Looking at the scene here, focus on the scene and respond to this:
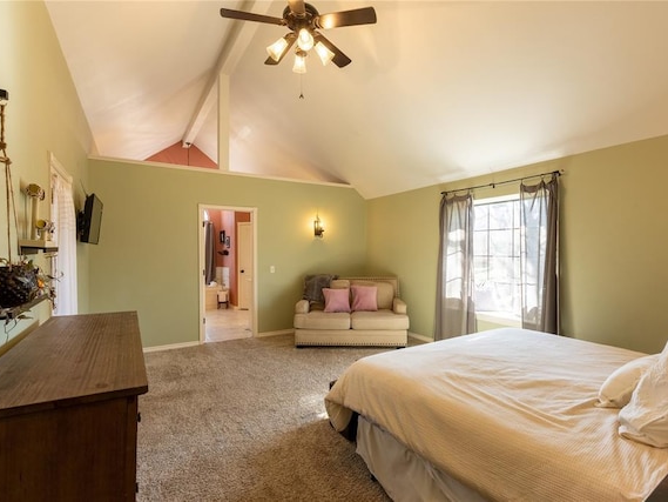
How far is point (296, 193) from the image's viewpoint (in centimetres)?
558

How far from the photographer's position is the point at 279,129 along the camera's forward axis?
534cm

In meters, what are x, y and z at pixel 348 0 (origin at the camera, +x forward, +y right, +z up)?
(2.86, 0.12, 2.12)

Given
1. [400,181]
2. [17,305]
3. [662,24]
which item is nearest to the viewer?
[17,305]

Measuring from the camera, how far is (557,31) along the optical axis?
239cm

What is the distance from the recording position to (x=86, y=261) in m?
4.02

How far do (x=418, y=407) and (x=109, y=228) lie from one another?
4.34 metres

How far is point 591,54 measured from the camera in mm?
2444

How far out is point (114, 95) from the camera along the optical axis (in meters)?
3.84

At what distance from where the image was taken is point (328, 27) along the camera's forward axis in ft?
7.49

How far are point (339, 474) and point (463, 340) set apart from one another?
50.1 inches

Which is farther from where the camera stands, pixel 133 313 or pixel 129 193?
pixel 129 193

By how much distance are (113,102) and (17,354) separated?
3726 millimetres

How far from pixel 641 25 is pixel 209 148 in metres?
6.81

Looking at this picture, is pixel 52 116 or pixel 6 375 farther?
pixel 52 116

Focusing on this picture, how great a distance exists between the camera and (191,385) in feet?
11.1

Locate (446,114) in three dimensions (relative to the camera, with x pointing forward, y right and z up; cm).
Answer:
(353, 119, 143)

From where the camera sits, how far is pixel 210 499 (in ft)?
6.03

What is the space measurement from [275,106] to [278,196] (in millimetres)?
1338

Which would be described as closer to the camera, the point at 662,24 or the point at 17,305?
the point at 17,305

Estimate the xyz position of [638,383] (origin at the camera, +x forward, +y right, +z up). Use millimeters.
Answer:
(1353, 1237, -539)

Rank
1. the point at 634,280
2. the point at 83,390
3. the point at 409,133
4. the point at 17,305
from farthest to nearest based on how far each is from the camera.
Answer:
1. the point at 409,133
2. the point at 634,280
3. the point at 17,305
4. the point at 83,390

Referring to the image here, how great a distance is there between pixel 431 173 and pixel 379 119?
1.13 meters
